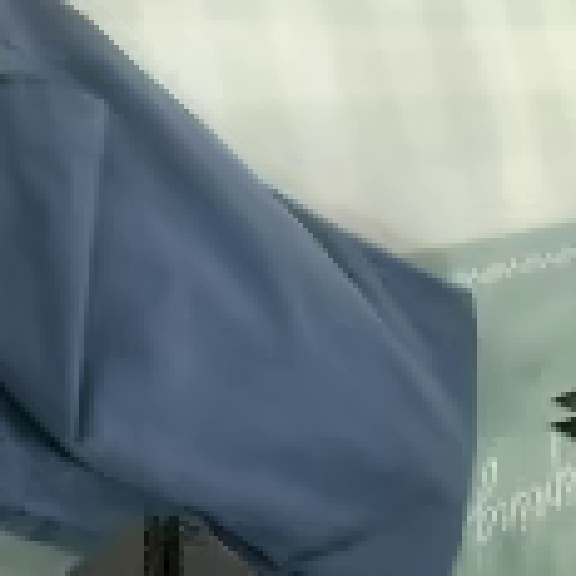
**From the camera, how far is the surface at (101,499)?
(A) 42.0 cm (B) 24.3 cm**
A

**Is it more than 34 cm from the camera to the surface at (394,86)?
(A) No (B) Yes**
B

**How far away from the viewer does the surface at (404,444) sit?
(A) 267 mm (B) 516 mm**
B

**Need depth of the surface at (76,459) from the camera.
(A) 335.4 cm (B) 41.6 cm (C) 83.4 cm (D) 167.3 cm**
B

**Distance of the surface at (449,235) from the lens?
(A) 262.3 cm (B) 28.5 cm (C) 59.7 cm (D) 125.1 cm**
C

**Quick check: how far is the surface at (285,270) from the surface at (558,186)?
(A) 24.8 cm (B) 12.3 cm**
A

